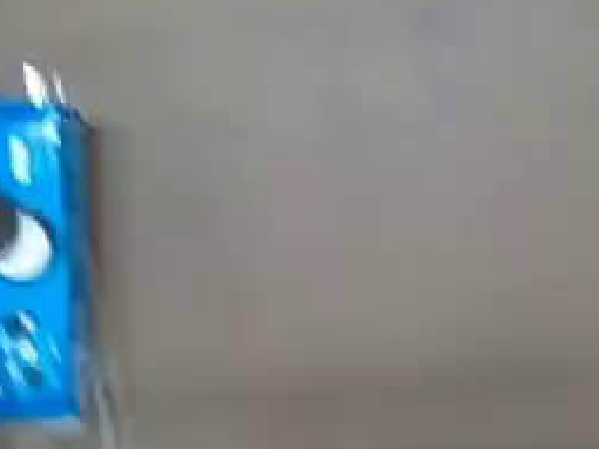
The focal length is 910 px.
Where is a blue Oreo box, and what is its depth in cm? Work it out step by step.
Position in the image: (17, 153)
Opposite edges: (14, 98), (21, 423)
Size in pixels = sqrt((21 - 14)**2 + (423 - 98)**2) = 325 px
Real size ~ 17.9 cm
Distance from the camera = focal length * real size / size in pixels = 910 * 17.9 / 325 = 50.1 cm
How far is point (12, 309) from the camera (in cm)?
50.4
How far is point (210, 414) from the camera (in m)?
0.603
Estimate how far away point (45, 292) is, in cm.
50.3
